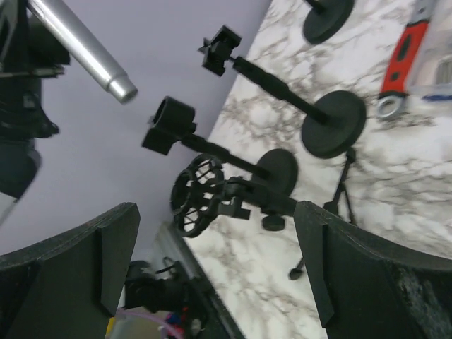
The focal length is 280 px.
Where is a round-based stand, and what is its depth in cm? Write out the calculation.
Position in the image: (327, 140)
Edges: (313, 155), (354, 94)
Apparent size = √((354 - 313)² + (155 - 94)²) = 73 px
Actual size ≈ 10.3 cm
Depth = focal length × actual size / apparent size = 280 × 10.3 / 73 = 39.5 cm
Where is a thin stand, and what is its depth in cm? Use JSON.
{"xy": [335, 121], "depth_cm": 40.3}
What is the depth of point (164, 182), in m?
0.81
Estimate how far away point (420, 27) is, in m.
0.35
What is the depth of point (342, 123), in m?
0.39
